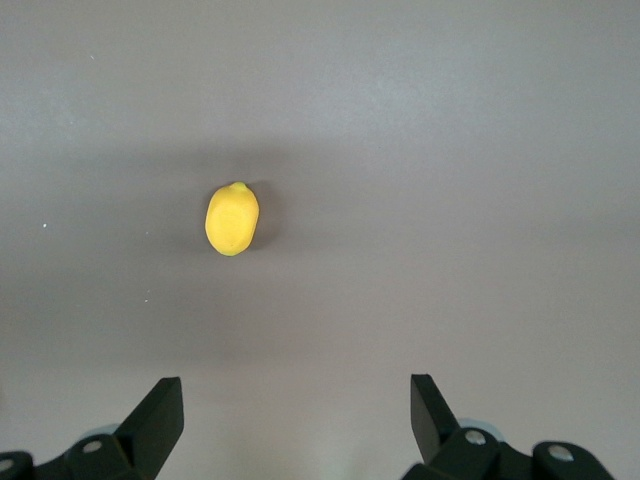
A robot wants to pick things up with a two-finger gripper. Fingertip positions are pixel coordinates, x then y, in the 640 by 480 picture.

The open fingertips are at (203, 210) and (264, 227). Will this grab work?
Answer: Yes

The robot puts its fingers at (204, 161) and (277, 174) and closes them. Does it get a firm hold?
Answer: No

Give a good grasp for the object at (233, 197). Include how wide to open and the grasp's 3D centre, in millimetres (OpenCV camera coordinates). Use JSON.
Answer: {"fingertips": [[203, 208], [265, 225]], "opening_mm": 79, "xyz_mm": [-110, -31, 486]}

